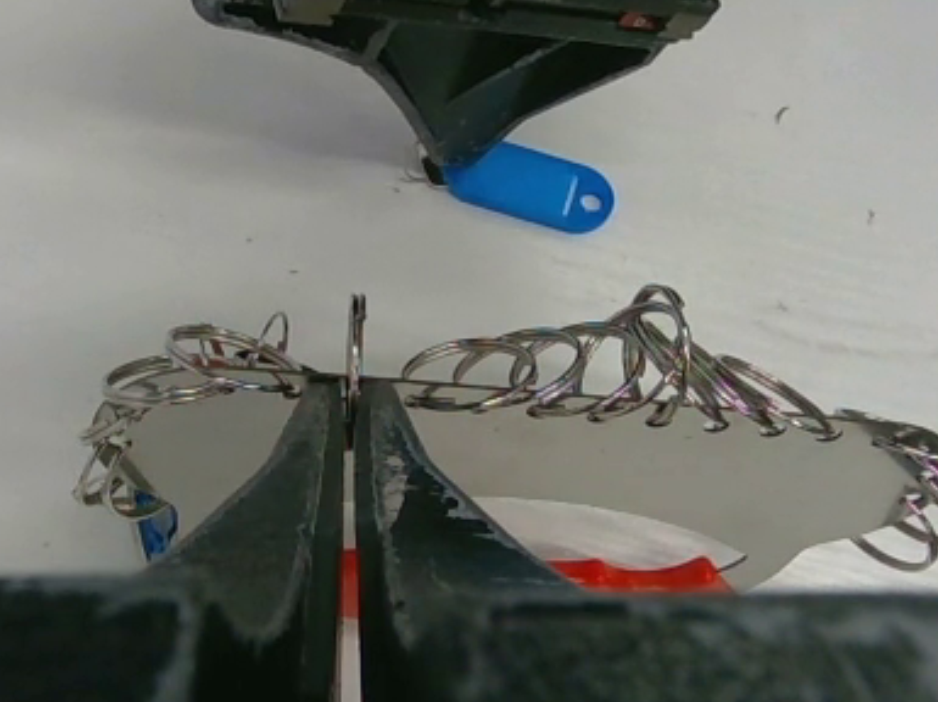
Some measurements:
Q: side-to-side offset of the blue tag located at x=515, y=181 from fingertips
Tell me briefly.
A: Should be 4.4 cm right.
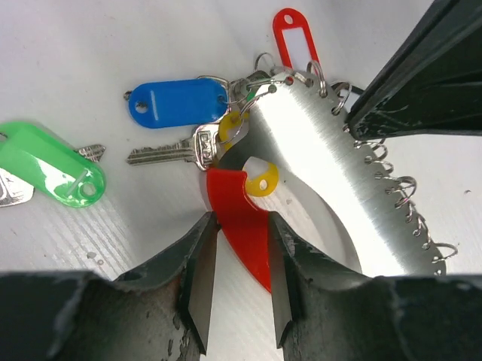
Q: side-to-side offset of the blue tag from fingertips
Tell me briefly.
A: Should be 2.2 cm left.
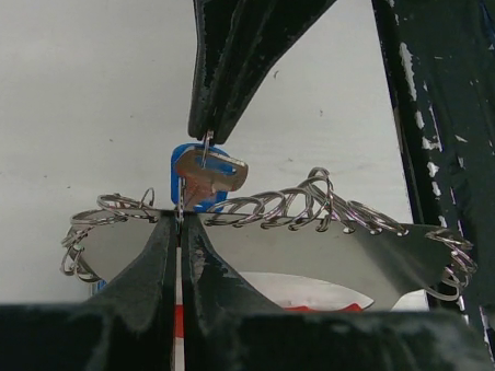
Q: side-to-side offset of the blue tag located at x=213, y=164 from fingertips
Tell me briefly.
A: Should be 1.1 cm right.
